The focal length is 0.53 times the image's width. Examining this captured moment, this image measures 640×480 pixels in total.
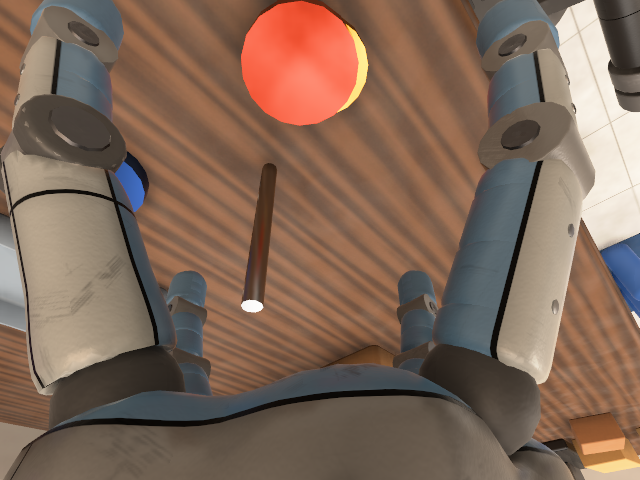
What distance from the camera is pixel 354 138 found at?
0.264 m

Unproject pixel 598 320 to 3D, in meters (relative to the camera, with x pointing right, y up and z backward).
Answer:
(0.373, -0.108, -0.465)

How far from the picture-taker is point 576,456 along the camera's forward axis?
89.0 centimetres

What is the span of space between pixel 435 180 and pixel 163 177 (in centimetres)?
22.6

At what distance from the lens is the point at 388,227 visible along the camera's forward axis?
0.332 metres

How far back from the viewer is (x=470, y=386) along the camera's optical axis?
4.4cm

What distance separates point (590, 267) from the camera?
0.384m

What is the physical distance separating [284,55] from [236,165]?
0.101 m

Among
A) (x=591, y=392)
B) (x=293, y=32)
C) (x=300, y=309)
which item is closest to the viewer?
(x=293, y=32)

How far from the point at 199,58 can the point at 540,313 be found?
0.788ft

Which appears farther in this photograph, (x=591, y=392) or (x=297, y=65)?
(x=591, y=392)

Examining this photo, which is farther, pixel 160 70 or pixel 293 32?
pixel 160 70

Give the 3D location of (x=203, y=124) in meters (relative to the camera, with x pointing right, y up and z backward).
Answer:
(-0.085, 0.084, -0.253)

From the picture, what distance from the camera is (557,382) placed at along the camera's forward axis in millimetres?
609

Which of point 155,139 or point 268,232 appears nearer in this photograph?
point 268,232

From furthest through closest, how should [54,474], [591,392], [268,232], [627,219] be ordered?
[627,219]
[591,392]
[268,232]
[54,474]

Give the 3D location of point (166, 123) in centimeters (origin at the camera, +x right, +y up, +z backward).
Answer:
(-11.1, 8.4, -25.1)

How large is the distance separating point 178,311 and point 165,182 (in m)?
0.186

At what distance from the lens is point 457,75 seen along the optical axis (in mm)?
234

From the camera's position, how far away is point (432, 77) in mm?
234

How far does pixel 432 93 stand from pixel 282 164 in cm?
12.2

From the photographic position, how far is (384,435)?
30 millimetres

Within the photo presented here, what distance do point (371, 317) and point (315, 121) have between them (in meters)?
0.285
